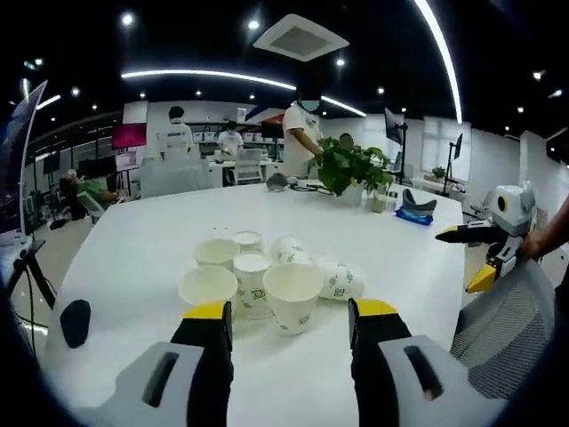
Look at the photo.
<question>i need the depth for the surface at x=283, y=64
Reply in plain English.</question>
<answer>I'd estimate 3.04 m.</answer>
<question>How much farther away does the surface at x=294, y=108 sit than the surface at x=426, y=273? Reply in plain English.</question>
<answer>The surface at x=294, y=108 is 1.13 m farther back.</answer>
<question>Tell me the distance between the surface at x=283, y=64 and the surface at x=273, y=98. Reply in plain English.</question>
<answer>It comes to 2.28 m.</answer>
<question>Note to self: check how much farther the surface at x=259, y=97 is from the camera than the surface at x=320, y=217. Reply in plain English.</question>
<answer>Depth difference is 4.31 m.</answer>
